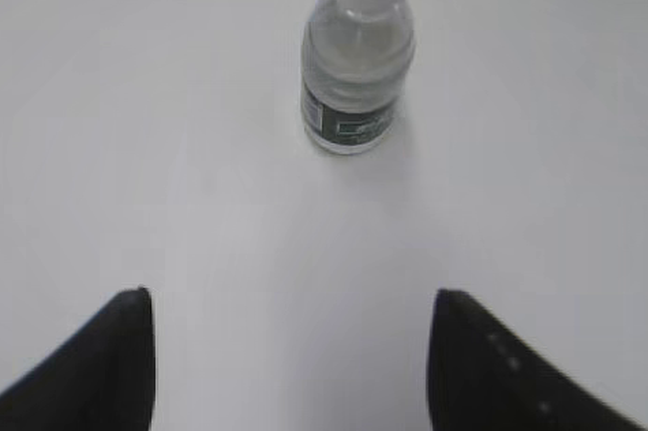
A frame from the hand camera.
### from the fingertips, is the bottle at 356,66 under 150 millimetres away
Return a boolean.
False

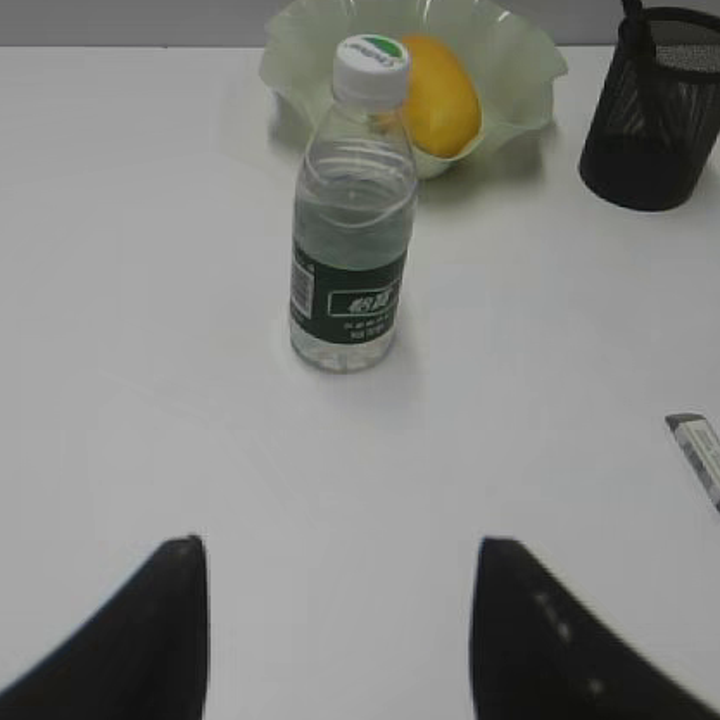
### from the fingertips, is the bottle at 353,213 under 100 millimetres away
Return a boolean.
False

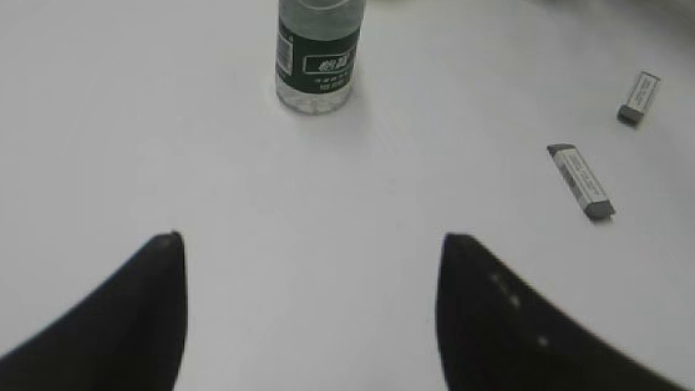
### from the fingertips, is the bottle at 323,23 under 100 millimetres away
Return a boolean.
False

